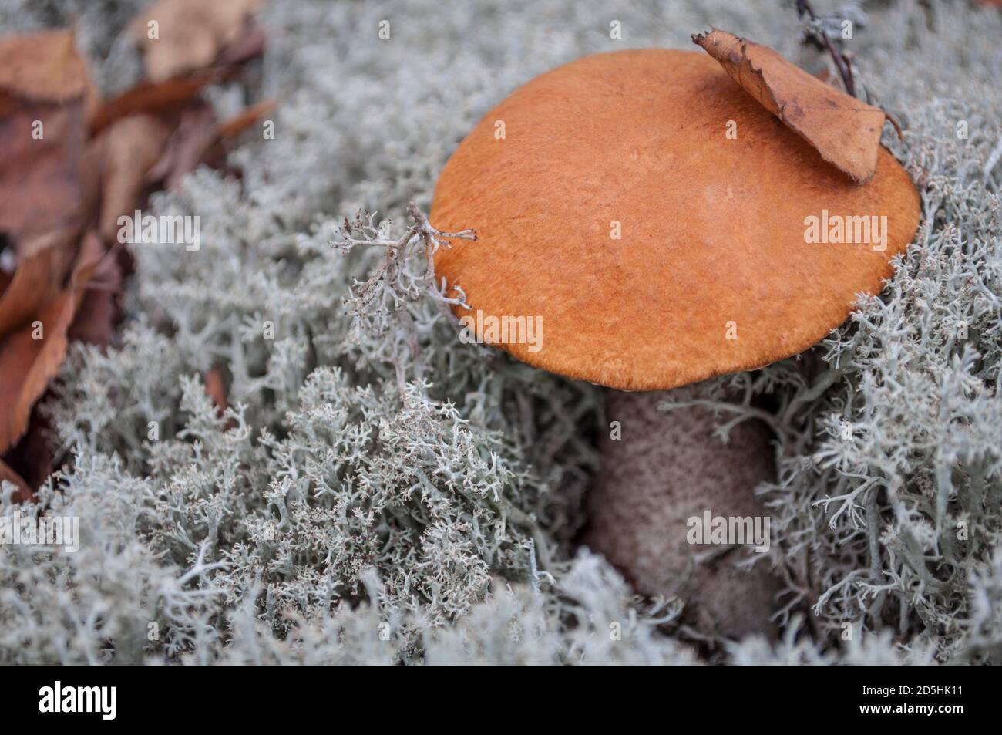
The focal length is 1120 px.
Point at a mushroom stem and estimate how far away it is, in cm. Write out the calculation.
Pixel: (671, 504)
Opposite edges: (633, 393), (740, 635)
Apparent size = sqrt((740 - 633)^2 + (635 - 393)^2) = 265 px
Real size ≈ 5.3 cm
Depth = focal length * real size / apparent size = 1120 * 5.3 / 265 = 22.4 cm
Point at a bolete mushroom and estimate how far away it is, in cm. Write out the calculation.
Pixel: (670, 273)
Opposite edges: (650, 52), (715, 628)
Apparent size = sqrt((715 - 650)^2 + (628 - 52)^2) = 580 px
Real size ≈ 10.0 cm
Depth = focal length * real size / apparent size = 1120 * 10.0 / 580 = 19.3 cm
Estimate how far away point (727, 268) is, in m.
0.18
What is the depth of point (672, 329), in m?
0.18
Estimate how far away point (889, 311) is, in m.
0.19
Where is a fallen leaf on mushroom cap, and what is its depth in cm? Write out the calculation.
Pixel: (802, 102)
Opposite edges: (692, 36), (875, 156)
Apparent size = sqrt((875 - 692)^2 + (156 - 36)^2) = 219 px
Real size ≈ 3.8 cm
Depth = focal length * real size / apparent size = 1120 * 3.8 / 219 = 19.4 cm
